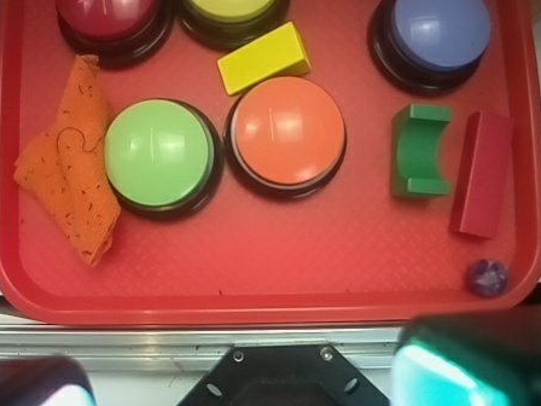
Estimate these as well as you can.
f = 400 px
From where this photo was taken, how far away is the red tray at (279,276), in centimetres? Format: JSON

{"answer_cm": 29}

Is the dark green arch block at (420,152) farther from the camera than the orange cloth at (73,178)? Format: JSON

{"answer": true}

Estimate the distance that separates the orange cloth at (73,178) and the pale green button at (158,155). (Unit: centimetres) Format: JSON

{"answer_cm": 6}

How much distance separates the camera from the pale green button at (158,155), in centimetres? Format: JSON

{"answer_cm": 26}

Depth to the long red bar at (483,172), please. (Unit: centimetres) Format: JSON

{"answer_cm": 29}

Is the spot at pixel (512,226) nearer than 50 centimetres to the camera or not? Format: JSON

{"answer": true}

